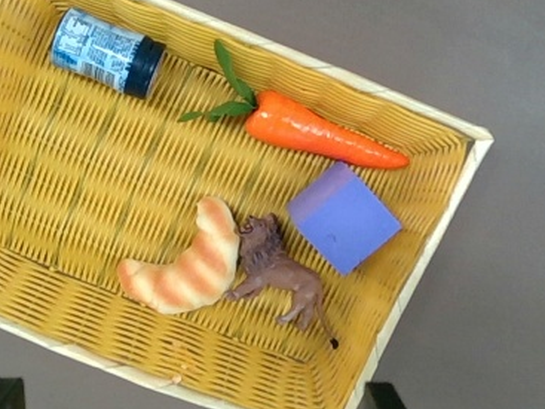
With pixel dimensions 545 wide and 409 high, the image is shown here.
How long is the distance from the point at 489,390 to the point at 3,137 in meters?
0.506

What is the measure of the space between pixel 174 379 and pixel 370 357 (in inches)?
6.43

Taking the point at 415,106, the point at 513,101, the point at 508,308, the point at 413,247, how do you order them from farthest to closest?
1. the point at 508,308
2. the point at 513,101
3. the point at 413,247
4. the point at 415,106

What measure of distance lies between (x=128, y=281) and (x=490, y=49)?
37.0 centimetres

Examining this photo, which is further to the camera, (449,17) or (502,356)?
(502,356)

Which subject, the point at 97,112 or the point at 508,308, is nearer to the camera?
the point at 97,112

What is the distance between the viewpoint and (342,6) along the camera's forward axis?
47.9 cm

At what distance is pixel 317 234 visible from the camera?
45.7 centimetres

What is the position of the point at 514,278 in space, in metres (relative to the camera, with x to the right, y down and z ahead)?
(0.222, 0.068, 0.544)

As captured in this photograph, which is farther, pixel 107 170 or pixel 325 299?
pixel 325 299

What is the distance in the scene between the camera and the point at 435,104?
50.3cm

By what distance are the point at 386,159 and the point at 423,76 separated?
79mm

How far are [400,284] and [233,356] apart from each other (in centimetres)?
16.2

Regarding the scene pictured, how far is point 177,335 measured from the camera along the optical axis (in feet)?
1.690

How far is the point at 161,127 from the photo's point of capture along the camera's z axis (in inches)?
19.23

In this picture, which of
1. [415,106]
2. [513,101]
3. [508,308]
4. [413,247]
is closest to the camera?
[415,106]

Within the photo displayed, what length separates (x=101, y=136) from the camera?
0.487 m

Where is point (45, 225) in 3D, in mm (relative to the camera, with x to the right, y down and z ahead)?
(-204, 18, 504)

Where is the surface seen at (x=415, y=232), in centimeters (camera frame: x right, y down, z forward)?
(11.6, 2.3, 48.1)

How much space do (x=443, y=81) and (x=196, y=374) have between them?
328 mm

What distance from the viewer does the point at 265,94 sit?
46.3 cm

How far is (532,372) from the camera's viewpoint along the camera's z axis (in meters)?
0.567

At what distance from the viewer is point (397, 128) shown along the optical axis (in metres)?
0.472
